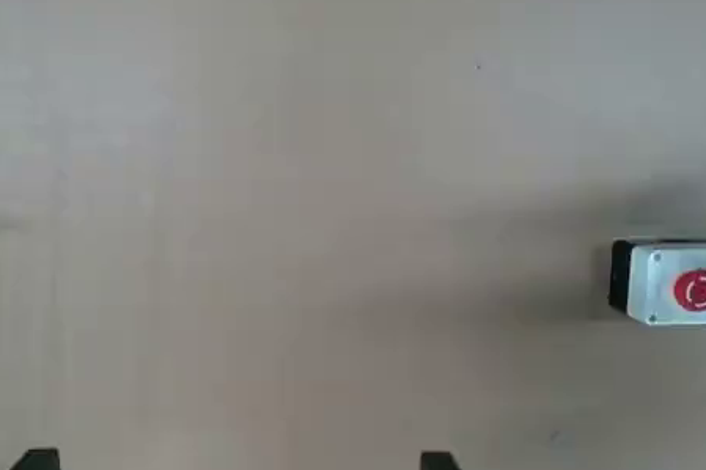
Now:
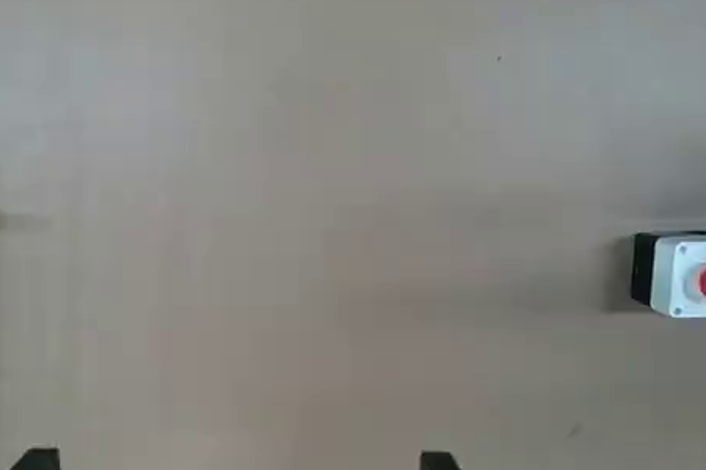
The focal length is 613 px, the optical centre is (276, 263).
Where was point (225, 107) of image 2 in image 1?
[209, 111]
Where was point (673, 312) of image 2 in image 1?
[649, 319]
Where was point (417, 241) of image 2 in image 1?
[397, 246]
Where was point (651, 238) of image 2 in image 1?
[628, 245]
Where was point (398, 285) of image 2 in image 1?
[378, 290]
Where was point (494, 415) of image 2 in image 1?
[473, 421]
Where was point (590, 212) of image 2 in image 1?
[569, 220]
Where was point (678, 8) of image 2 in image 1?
[655, 21]
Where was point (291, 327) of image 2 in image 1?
[272, 331]
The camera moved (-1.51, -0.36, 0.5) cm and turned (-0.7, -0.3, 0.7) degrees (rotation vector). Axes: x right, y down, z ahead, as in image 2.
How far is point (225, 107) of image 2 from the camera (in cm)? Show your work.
In image 1: (209, 111)
Lens distortion: small
Corrected for the turn = (209, 111) rotated by (0.7, 0.3, -0.7) degrees = (210, 104)
Shift in x = 210 - 225 = -15 px
Pixels from centre = 210 - 276 = -66 px
Depth = (focal length × move right - pixels from centre × move ahead) / shift = (613 × (-1.51) - (-66) × 0.5) / (-15) = (-925.63 - (-33)) / (-15) = -892.63 / (-15) = 59.5 cm
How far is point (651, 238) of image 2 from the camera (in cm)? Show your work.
In image 1: (628, 245)
Lens distortion: small
Corrected for the turn = (628, 245) rotated by (0.7, 0.3, -0.7) degrees = (632, 233)
Shift in x = 632 - 651 = -19 px
Pixels from centre = 632 - 276 = 356 px
Depth = (focal length × move right - pixels from centre × move ahead) / shift = (613 × (-1.51) - 356 × 0.5) / (-19) = (-925.63 - 178) / (-19) = -1103.63 / (-19) = 58.1 cm
